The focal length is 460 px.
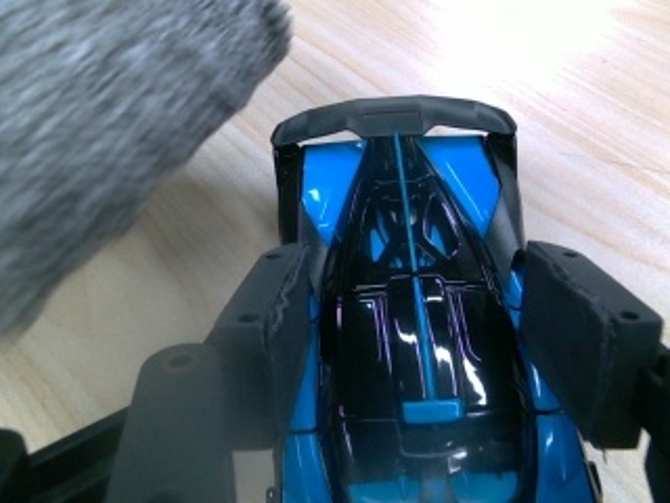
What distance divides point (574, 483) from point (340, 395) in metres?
0.04

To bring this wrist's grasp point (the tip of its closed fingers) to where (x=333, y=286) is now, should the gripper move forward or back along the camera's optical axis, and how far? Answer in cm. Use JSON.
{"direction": "back", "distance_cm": 1.9}

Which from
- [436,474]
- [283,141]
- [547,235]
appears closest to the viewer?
[436,474]

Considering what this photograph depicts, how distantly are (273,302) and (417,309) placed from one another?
1.06 inches

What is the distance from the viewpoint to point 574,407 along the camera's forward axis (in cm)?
7.2

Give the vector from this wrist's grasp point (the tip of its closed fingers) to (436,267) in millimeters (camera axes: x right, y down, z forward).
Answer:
(1, -3, -23)

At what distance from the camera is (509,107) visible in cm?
17.3

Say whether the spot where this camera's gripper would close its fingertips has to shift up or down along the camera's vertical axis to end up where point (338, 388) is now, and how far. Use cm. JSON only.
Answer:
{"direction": "down", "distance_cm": 1.8}

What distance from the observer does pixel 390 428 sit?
0.08m

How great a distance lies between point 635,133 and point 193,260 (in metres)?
0.17

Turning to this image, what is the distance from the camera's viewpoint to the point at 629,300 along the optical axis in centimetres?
6.6

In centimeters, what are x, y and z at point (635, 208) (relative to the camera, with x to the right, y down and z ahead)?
(10.1, -1.5, 14.4)

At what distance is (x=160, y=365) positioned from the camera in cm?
6.4

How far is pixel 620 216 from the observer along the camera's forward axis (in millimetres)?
143

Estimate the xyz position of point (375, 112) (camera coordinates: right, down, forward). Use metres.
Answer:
(0.011, -0.036, 0.116)

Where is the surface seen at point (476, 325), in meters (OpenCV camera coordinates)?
(0.026, 0.014, 0.082)

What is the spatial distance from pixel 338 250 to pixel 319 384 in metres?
0.03

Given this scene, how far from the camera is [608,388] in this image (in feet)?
0.21

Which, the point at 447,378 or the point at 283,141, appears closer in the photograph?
the point at 447,378

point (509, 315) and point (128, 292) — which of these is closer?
point (509, 315)

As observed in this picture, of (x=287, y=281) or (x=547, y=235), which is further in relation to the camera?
(x=547, y=235)

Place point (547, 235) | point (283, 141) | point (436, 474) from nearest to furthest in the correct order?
point (436, 474) → point (283, 141) → point (547, 235)

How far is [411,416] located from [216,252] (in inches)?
3.66

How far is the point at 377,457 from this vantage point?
77 mm

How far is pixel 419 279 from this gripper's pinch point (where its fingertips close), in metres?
0.03

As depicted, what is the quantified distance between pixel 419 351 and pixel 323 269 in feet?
0.09

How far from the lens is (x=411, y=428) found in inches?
2.98
